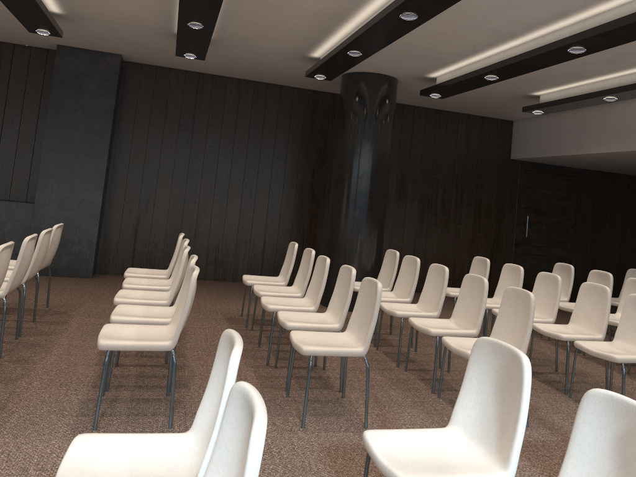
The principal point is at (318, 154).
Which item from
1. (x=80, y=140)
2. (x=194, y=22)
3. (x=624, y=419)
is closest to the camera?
(x=624, y=419)

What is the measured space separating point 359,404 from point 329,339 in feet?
1.77

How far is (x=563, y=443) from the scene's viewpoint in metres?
3.52

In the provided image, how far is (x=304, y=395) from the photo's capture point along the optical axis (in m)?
3.91

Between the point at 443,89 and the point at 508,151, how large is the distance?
3.61m

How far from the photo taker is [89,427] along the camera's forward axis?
308cm

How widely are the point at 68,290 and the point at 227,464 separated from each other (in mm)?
5836

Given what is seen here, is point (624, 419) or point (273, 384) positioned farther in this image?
point (273, 384)

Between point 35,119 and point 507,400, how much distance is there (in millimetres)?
7481

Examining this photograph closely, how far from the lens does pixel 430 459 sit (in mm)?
2127

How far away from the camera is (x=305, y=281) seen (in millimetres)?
5286

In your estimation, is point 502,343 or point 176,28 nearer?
point 502,343

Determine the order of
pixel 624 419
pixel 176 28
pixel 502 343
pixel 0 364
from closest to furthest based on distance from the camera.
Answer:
pixel 624 419
pixel 502 343
pixel 0 364
pixel 176 28

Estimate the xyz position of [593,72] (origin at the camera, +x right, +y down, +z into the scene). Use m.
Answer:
(3.14, -0.94, 6.20)

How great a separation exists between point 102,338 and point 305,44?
403cm

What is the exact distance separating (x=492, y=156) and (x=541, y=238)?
179 centimetres

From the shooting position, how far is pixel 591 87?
666cm

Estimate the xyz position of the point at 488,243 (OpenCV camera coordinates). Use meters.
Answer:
(3.00, 1.56, 9.59)

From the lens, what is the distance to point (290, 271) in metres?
5.85

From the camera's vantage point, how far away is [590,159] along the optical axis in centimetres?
871

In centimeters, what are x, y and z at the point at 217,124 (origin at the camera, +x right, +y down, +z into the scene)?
(-156, -46, 843)

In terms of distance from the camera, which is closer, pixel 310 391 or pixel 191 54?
pixel 310 391

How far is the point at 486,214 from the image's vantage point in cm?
961
